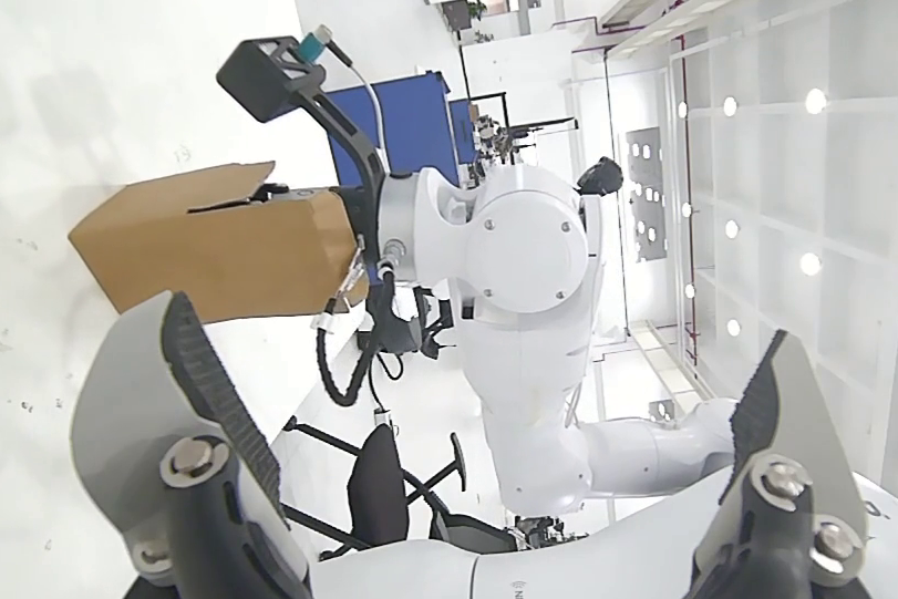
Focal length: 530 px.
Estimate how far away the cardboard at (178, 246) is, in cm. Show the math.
True size ≈ 17.2 cm
Edges: (80, 254), (352, 232)
Size in pixels = √((352 - 80)² + (254 - 232)²) = 273 px
Depth = focal length × true size / size in pixels = 530 × 17.2 / 273 = 33.4 cm
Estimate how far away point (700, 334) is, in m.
7.417
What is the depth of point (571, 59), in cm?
667.2
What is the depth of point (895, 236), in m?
5.128
